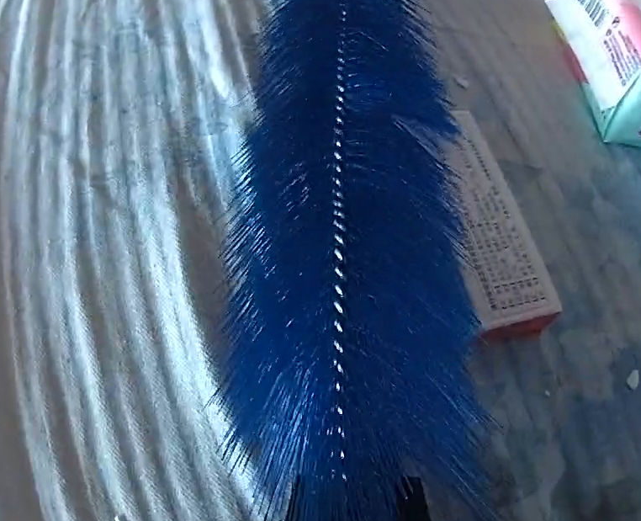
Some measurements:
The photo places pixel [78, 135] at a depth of 17.3 centimeters.
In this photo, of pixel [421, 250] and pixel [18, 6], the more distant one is pixel [18, 6].
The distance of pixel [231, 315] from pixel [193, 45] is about 11.7 centimeters.
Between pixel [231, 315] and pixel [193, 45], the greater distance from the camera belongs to pixel [193, 45].
